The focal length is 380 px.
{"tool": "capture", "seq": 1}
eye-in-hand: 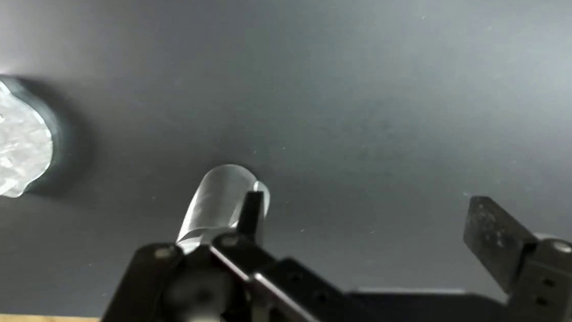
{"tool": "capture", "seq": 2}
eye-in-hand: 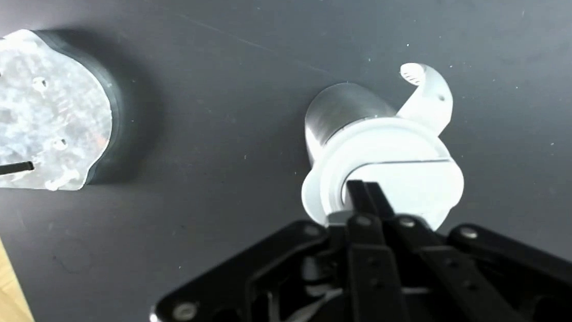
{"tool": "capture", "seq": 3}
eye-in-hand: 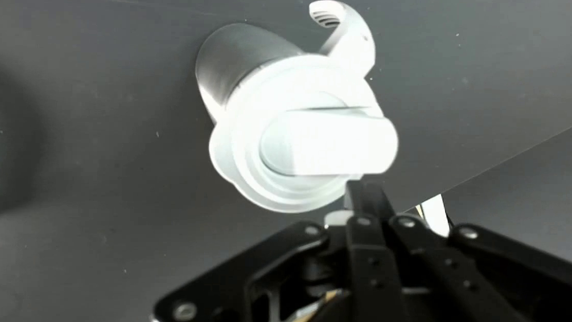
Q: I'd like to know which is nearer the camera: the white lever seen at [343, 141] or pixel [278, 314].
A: pixel [278, 314]
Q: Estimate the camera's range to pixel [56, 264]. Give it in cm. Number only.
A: 44.8
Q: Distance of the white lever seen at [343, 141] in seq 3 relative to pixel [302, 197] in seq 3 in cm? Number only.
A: 3.8
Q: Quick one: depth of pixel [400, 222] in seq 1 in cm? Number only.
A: 64.3
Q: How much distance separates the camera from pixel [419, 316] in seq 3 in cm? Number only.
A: 8.7
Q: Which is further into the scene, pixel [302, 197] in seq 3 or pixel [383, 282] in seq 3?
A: pixel [302, 197] in seq 3
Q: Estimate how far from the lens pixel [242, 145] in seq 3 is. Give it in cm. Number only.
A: 18.5
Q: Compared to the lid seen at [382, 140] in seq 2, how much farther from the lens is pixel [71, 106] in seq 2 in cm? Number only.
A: 25.1
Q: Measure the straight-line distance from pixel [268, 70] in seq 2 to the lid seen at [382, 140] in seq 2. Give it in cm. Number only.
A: 27.4
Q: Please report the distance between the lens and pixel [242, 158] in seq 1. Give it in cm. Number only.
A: 60.7
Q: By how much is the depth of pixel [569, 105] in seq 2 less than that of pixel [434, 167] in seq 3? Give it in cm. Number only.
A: 9.8
